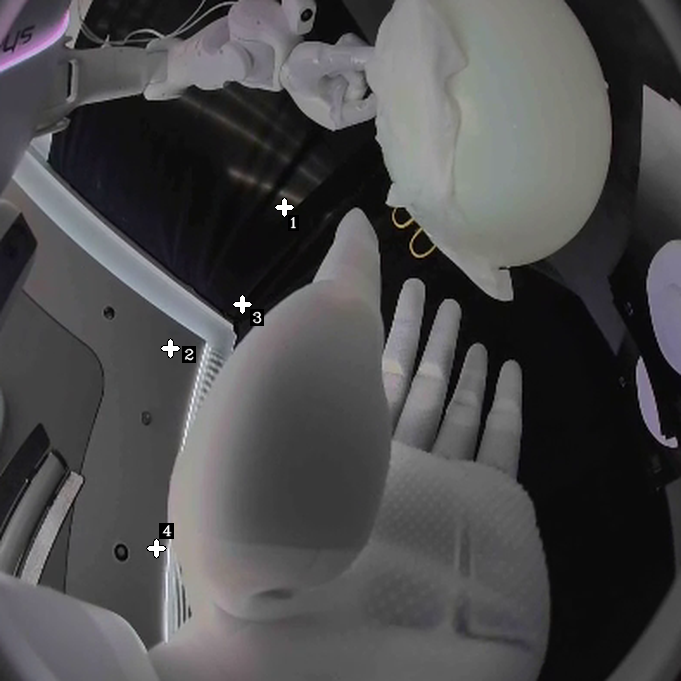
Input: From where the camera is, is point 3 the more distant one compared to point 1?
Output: yes
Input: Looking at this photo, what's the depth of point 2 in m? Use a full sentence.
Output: From the lens, point 2 is about 1.31 m away.
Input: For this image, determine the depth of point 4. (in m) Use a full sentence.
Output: Point 4 appears at a camera distance of 0.92 m.
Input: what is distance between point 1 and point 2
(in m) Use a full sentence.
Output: The actual distance between point 1 and point 2 is close to 1.04 m.
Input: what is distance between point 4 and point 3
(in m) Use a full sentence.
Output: The straight-line distance between point 4 and point 3 is 1.50 m.
